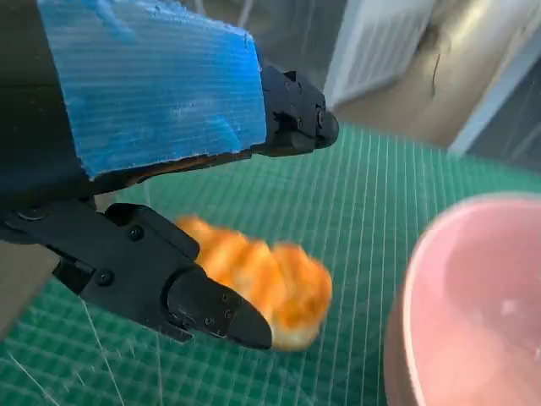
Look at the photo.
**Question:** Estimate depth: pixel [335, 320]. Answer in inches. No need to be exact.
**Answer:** Approximately 9 in.

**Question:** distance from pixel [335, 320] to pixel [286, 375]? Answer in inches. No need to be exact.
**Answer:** Approximately 2 in.

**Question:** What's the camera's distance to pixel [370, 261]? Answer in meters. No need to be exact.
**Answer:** Approximately 0.25 m.

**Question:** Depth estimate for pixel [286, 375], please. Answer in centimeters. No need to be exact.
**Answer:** Approximately 19 cm.

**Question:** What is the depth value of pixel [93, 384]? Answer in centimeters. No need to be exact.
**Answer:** Approximately 18 cm.

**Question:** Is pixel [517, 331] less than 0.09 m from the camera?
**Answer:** No.

